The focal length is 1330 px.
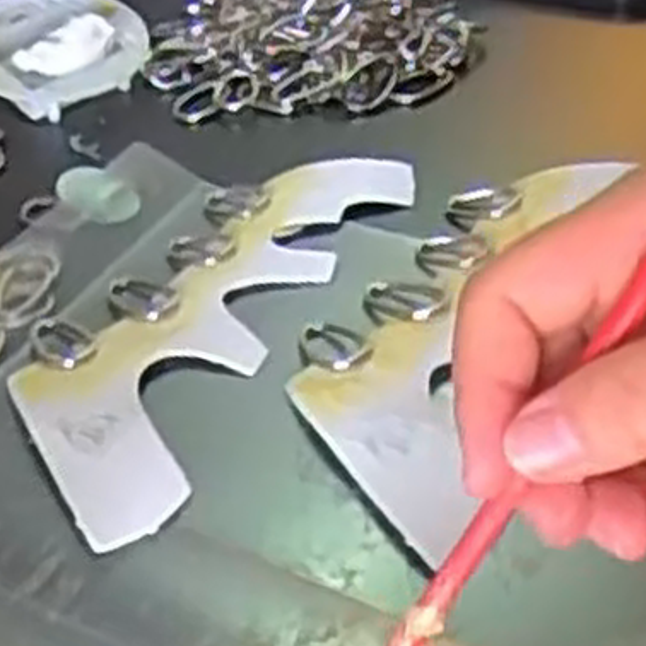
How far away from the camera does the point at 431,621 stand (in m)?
0.29

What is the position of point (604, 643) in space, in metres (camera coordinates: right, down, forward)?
(0.072, 0.083, 0.354)

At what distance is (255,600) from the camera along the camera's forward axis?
0.38 m

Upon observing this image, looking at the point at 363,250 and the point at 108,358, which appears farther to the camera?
the point at 363,250

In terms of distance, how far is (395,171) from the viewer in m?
0.53

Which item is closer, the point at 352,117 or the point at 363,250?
the point at 363,250

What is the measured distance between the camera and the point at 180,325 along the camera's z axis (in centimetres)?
46.6

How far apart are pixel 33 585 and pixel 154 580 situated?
0.04 metres

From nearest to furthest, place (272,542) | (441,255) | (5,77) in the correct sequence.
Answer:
1. (272,542)
2. (441,255)
3. (5,77)

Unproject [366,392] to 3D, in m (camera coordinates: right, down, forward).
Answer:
(0.014, 0.022, 0.430)

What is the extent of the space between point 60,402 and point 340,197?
6.00 inches

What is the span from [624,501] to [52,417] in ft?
0.69

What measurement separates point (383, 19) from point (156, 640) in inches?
13.85

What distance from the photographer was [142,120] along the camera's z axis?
0.60 m

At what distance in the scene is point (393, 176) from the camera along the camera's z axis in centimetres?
53.3

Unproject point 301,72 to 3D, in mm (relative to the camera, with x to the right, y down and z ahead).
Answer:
(-10, -114, 607)

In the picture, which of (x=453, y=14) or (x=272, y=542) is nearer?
(x=272, y=542)

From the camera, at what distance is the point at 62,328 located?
1.551 feet

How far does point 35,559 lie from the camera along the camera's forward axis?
1.265 feet

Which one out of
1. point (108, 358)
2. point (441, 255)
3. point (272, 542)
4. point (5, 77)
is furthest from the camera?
point (5, 77)

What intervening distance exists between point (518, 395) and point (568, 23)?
41.1 centimetres

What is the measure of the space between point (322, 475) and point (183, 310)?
0.306 ft

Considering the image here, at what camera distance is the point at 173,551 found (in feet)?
1.29
